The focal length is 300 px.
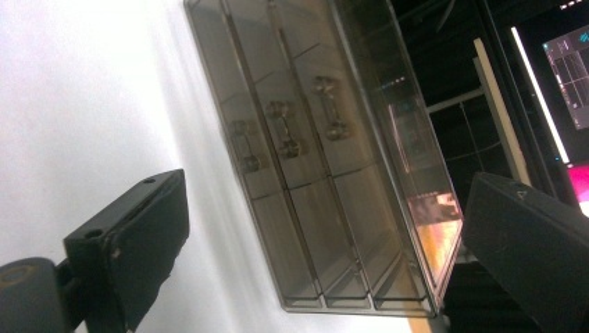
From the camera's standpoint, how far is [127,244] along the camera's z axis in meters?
0.061

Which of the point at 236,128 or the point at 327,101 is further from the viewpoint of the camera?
the point at 236,128

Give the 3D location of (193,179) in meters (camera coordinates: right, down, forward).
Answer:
(-0.062, 0.008, 0.187)

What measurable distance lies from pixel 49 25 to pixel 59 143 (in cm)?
6.1

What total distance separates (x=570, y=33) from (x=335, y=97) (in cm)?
165.7

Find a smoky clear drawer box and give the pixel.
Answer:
[327, 151]

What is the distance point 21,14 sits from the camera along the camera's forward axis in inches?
5.54

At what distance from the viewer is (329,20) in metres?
0.158

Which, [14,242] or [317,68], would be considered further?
[317,68]

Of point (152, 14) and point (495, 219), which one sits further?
point (152, 14)

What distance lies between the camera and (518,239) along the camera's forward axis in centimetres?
7.3

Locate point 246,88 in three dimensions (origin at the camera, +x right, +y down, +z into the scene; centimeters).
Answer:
(-3.1, -5.1, 19.7)

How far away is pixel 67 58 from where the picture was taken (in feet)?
0.493

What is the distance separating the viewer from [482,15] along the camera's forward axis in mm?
911

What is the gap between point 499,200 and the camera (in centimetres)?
7.8

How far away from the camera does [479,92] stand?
1461 mm

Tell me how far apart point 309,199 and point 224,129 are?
0.266ft

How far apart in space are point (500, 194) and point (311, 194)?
0.114 meters
